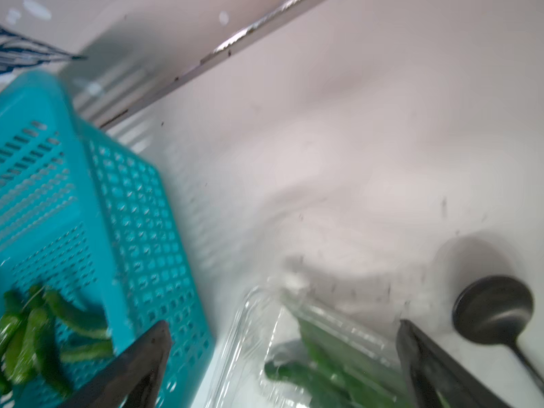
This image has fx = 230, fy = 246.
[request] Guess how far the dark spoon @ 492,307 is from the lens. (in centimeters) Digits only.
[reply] 13.8
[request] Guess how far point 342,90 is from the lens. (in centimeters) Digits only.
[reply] 19.5
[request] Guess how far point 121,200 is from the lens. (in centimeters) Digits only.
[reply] 18.3
